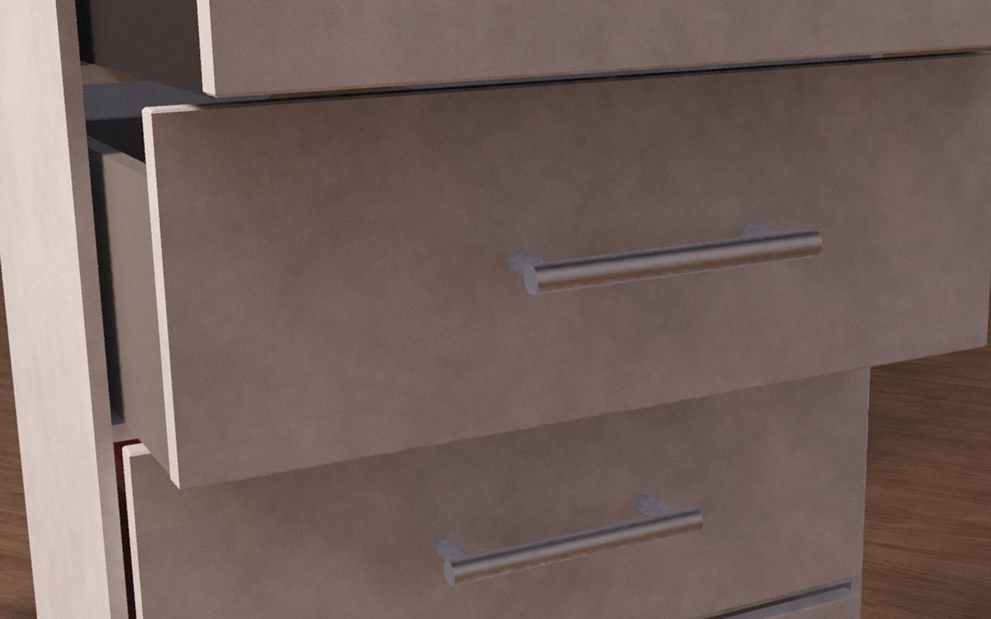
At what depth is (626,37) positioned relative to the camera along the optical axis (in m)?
0.477

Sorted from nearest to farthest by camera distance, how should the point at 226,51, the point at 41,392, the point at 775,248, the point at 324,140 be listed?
the point at 226,51, the point at 324,140, the point at 775,248, the point at 41,392

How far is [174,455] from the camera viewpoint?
52.3 centimetres

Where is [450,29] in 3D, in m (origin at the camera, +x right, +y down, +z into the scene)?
(-0.013, -0.084, 0.450)

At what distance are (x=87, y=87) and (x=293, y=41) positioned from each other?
38.1 centimetres

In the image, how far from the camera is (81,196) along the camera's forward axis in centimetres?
57.7

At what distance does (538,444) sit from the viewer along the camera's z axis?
67.9 centimetres

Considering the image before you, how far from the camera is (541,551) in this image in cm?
65.0

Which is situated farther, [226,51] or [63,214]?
[63,214]

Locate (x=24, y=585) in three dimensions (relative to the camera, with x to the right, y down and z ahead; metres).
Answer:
(-0.474, 0.277, 1.514)

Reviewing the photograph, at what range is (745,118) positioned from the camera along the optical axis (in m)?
0.597

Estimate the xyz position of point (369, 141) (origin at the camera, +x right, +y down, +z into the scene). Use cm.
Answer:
(-4.4, -5.9, 52.8)

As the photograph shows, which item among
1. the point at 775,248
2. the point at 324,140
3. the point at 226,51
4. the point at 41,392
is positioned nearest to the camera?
the point at 226,51

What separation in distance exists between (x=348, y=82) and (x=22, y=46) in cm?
25.3

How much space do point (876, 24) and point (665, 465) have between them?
263mm

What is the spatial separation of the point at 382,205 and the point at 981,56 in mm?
281

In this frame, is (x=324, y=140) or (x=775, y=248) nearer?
(x=324, y=140)

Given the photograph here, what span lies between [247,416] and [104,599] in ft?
0.484

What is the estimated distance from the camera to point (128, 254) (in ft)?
1.830

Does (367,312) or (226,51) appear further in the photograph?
(367,312)

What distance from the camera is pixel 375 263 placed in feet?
1.767

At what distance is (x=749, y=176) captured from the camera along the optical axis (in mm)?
604

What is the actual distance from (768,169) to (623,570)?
0.707 feet
